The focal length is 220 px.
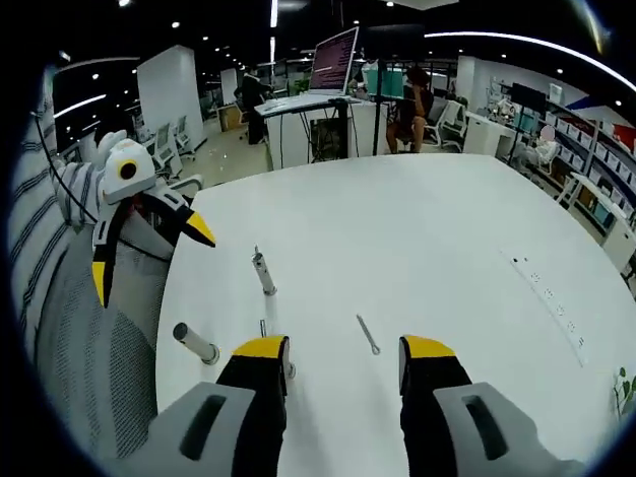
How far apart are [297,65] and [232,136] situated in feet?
7.451

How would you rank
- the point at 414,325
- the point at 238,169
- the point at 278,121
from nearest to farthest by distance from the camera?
the point at 414,325
the point at 278,121
the point at 238,169

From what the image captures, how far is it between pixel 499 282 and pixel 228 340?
1.266ft

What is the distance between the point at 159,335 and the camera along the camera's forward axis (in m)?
0.215

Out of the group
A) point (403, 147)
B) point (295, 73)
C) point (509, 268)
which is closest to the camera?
point (509, 268)

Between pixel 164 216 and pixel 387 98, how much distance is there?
5.720 ft

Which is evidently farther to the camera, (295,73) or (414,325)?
(295,73)

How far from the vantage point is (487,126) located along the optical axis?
77.89 inches

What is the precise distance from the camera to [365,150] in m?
1.967

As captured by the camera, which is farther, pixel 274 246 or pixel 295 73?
pixel 295 73

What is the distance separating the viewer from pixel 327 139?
219.7cm

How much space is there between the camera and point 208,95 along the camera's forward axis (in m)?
3.816

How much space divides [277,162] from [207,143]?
303.3 centimetres

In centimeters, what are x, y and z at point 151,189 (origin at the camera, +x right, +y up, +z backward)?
(-21.8, 6.5, -21.4)

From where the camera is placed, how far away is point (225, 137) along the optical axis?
156.91 inches

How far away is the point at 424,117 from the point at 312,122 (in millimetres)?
1069

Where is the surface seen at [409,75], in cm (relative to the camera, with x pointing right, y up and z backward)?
(77.4, 145.2, -136.4)

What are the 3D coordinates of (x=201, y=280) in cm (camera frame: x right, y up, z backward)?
(-17.7, -6.2, -28.8)

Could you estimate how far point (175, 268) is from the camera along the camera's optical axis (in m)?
0.310

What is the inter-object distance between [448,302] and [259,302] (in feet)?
0.791

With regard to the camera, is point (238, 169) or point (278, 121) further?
point (238, 169)

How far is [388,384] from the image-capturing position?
0.554 ft

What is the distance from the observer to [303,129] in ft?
5.638
